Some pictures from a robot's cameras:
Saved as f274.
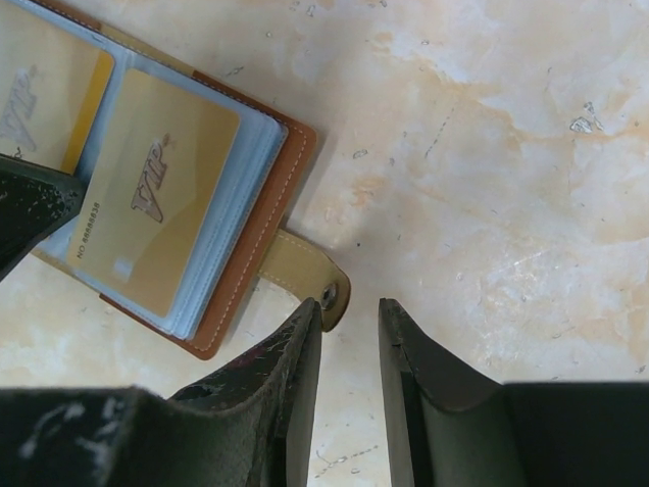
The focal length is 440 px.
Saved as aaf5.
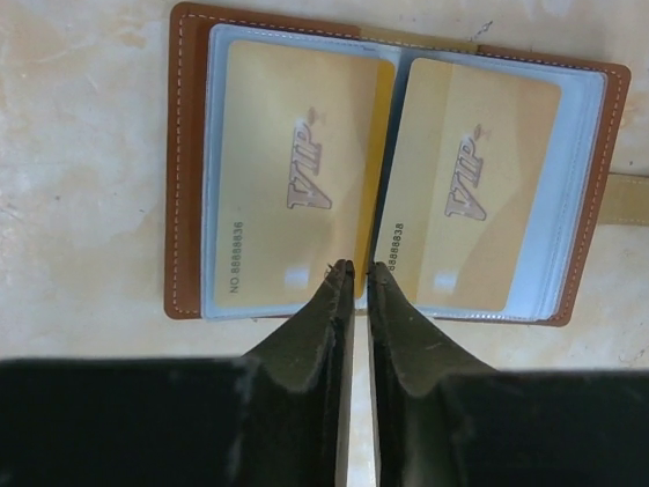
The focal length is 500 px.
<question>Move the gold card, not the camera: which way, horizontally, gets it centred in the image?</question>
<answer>left</answer>
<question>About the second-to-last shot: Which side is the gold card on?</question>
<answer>left</answer>
